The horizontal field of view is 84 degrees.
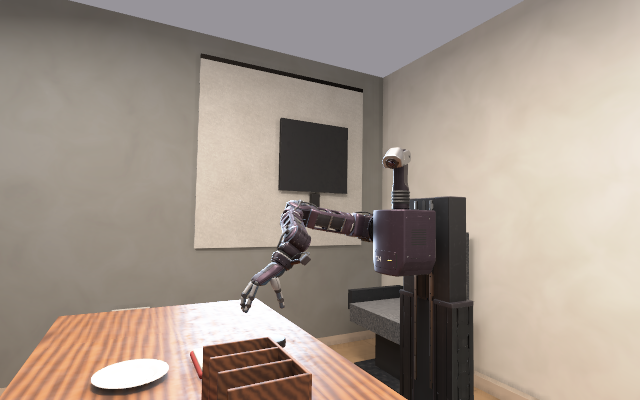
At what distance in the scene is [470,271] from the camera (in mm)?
2739

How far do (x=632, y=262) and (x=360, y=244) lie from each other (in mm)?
2109

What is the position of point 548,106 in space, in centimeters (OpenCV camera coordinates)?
(145.3, -59.4, 226.9)

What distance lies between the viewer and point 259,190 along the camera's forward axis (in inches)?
122.28

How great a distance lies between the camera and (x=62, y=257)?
245.4cm

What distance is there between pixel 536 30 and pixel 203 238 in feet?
9.23

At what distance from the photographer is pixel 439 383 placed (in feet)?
4.00

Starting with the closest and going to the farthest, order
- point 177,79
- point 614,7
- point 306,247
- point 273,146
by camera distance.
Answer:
point 306,247 → point 614,7 → point 177,79 → point 273,146

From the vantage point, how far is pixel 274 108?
320.0 centimetres

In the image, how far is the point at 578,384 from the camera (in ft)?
6.75

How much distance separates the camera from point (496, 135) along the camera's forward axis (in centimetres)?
258.8

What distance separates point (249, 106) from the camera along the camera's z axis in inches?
121.77

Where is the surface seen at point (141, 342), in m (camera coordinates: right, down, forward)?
(-0.598, 0.477, 1.195)

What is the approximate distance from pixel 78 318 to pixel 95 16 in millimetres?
2245

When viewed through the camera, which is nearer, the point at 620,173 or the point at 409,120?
the point at 620,173

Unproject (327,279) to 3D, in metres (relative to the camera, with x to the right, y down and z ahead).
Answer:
(0.072, 0.759, 3.406)

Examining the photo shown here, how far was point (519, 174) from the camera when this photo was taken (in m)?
2.42

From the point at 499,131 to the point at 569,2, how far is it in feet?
2.77

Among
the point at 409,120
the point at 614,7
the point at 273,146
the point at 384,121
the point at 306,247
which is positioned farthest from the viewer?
the point at 384,121

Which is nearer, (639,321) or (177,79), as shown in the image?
(639,321)

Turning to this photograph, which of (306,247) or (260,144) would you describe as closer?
(306,247)

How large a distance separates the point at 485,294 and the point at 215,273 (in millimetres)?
2095

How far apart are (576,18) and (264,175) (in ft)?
7.94
